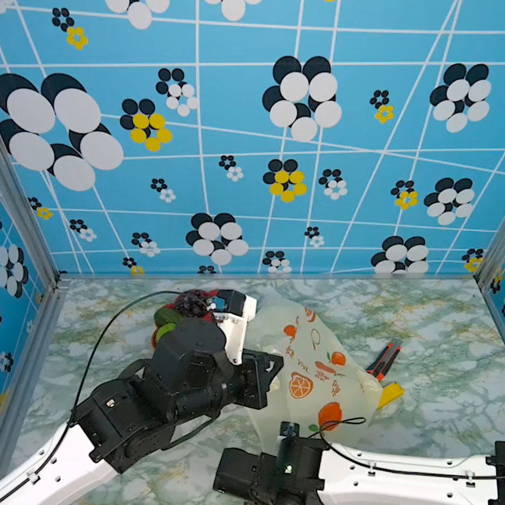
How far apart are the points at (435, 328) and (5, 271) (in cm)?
104.7
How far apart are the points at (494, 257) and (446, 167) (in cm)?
32.1
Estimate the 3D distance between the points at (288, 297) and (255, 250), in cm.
15.8
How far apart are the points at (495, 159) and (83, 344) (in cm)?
104.2
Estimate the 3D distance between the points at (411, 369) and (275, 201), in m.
0.509
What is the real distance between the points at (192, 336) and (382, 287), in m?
0.864
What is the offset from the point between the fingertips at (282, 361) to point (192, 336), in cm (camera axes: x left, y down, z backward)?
11.0, -4.4, 17.8
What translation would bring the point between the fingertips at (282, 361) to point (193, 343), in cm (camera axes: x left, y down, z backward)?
10.8, -3.7, 18.6
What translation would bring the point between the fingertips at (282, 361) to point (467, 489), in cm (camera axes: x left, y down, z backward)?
-16.3, 10.5, 20.2
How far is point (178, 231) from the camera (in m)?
1.177
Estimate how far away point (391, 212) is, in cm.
111.4
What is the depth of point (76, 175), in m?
1.037
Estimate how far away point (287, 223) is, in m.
1.144
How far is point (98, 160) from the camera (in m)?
1.004
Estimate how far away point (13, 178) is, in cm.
101.4
